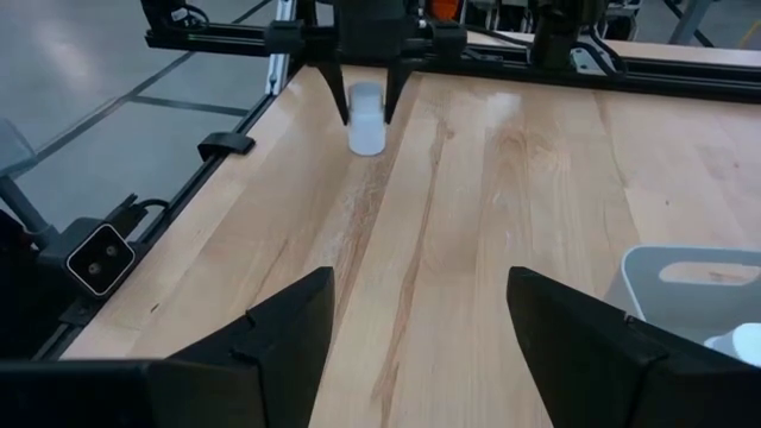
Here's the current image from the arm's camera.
Give me the side offset to the white cap at (365, 90), measured from the fingertips. Measure in inches. 1 in left.
How far must you still advance to be level with the white cap at (365, 90) in inches? 12 in.
